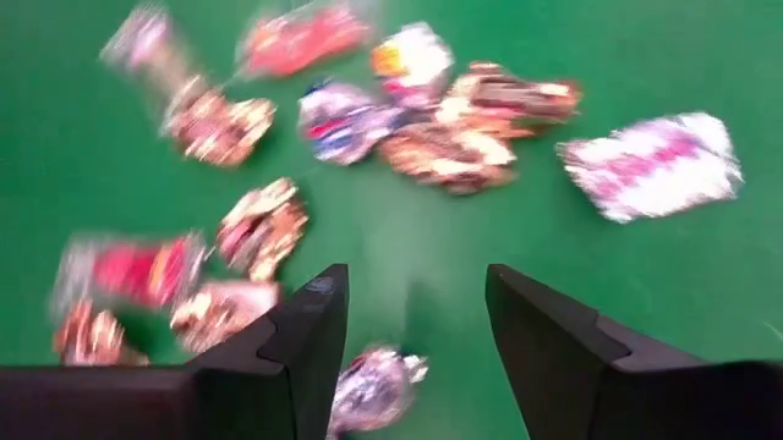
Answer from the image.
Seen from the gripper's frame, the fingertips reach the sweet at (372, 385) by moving 1.7 centimetres to the left, 5.0 centimetres down and 1.7 centimetres forward.
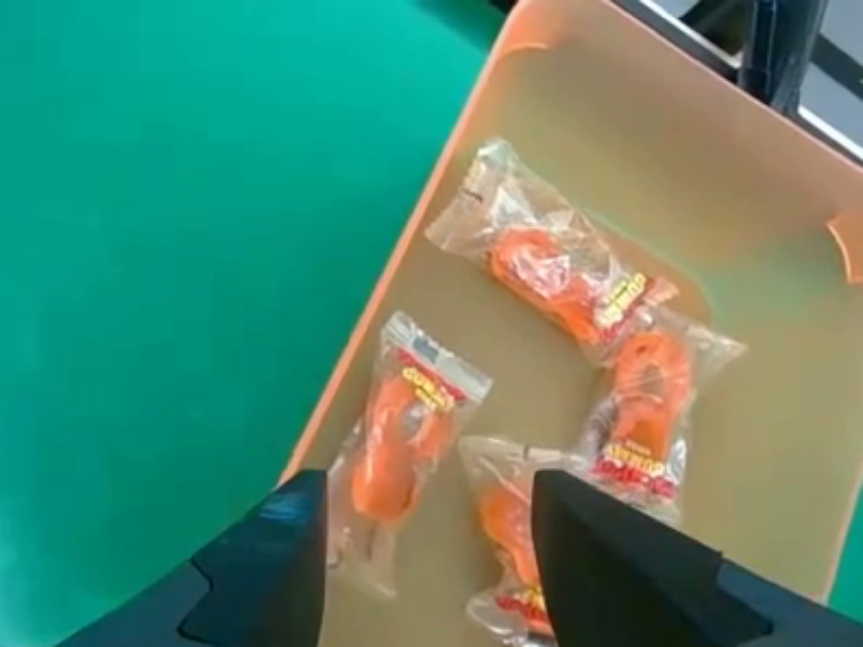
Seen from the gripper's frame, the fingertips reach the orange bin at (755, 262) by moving 10.8 centimetres to the right, 1.5 centimetres up and 12.9 centimetres forward.
